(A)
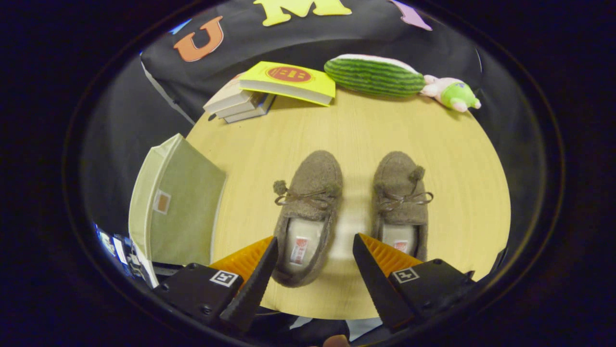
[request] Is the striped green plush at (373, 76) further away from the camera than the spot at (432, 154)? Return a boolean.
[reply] true
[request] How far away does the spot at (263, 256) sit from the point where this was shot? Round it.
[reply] 0.10 metres
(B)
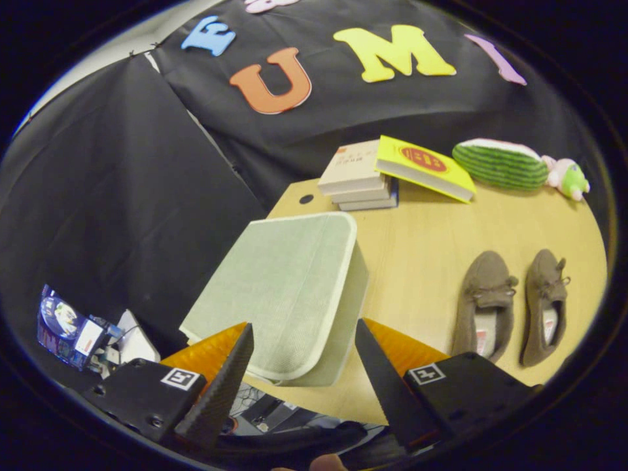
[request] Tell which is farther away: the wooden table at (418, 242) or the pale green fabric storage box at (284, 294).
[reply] the wooden table
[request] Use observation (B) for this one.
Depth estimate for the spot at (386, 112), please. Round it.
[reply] 0.57 metres
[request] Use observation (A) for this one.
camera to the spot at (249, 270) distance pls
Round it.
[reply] 0.08 metres
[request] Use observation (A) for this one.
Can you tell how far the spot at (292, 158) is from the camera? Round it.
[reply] 0.32 metres
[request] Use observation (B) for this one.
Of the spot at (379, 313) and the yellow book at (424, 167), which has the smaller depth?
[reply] the spot at (379, 313)
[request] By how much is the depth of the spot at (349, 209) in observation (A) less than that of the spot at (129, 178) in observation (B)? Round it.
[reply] 0.35 metres
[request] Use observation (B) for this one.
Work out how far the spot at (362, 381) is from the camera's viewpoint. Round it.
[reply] 0.24 metres
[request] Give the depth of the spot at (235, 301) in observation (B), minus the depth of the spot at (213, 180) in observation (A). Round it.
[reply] -0.04 metres
